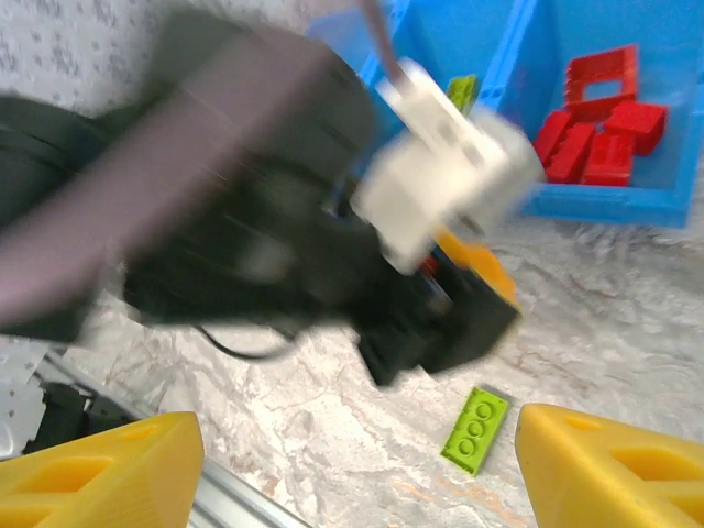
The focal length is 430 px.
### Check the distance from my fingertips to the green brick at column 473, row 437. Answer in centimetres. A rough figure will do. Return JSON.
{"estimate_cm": 28}

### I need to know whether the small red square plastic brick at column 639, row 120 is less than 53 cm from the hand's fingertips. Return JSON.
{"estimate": true}

